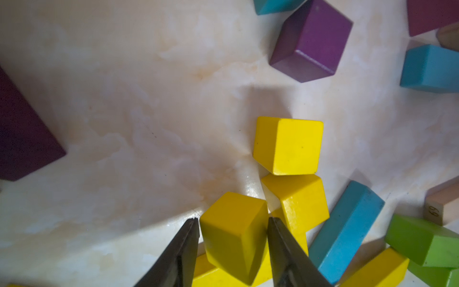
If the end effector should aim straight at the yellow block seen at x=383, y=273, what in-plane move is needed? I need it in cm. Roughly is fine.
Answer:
right 14 centimeters; down 8 centimeters
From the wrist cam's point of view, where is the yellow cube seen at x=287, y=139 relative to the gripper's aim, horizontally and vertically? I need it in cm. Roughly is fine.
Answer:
right 3 centimeters; up 5 centimeters
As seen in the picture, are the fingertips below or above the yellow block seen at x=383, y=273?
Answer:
above
